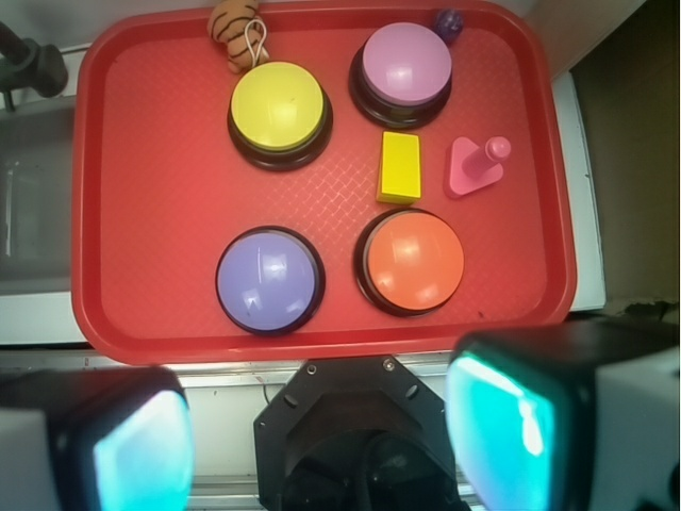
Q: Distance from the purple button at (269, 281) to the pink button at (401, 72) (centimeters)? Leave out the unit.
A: 18.4
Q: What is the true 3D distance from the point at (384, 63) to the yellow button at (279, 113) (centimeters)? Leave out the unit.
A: 8.9
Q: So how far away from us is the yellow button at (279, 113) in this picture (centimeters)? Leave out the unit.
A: 25.3
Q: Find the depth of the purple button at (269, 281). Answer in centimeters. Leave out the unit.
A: 24.6
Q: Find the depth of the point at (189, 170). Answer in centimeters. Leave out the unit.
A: 28.5
